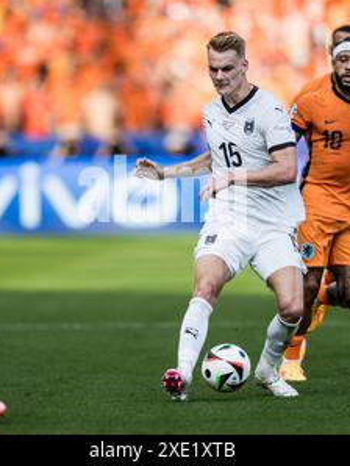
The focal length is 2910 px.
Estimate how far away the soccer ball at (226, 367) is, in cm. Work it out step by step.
Endpoints: (201, 367), (251, 367)
Actual size ≈ 29.2 cm
Apparent size = 251 − 201 = 50 px
Depth = focal length × actual size / apparent size = 2910 × 29.2 / 50 = 1699.4 cm
